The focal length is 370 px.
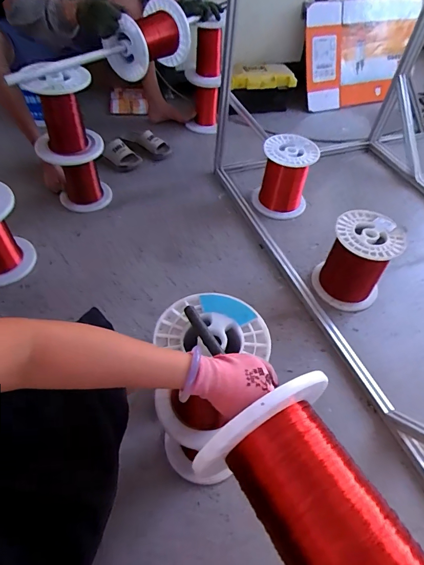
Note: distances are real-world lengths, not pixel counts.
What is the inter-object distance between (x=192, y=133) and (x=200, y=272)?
881 mm

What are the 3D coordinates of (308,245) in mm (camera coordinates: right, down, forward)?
(343, -132, 1300)

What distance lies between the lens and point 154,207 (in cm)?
136.9

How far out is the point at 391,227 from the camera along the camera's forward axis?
3.415ft

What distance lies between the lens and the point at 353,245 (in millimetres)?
990

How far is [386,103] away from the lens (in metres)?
1.620

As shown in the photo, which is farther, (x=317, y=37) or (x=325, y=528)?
(x=317, y=37)

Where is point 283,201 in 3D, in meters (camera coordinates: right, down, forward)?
(0.266, -0.300, 1.352)

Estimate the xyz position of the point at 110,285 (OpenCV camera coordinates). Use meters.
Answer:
(-0.316, 0.009, 1.144)

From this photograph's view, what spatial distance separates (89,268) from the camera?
119.1 centimetres

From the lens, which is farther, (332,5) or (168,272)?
(332,5)

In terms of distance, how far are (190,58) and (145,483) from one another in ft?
5.851

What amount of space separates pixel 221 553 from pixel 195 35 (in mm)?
1793

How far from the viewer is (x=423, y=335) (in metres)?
1.115

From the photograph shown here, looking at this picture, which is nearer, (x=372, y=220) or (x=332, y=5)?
(x=372, y=220)

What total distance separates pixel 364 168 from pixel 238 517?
4.724 ft

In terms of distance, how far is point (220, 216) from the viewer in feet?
4.350

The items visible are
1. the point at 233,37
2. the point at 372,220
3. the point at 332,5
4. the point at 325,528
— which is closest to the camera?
the point at 325,528

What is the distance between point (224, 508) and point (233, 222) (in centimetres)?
87.1

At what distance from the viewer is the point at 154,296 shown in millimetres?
1125

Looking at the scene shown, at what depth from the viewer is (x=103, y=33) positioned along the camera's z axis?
1142 mm

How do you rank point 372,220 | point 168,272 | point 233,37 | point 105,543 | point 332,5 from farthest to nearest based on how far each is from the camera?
point 332,5
point 233,37
point 168,272
point 372,220
point 105,543

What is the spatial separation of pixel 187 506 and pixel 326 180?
1.296 m
